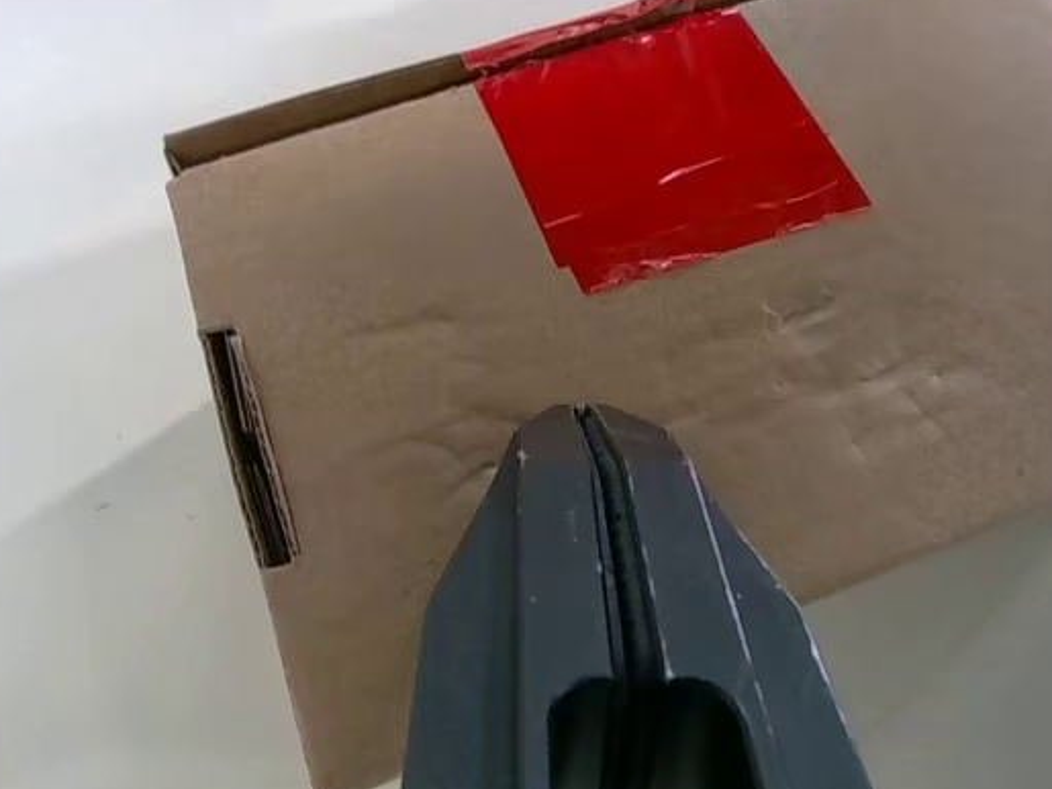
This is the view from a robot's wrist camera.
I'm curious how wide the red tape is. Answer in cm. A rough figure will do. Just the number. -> 4
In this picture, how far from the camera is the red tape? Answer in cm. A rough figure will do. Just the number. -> 12
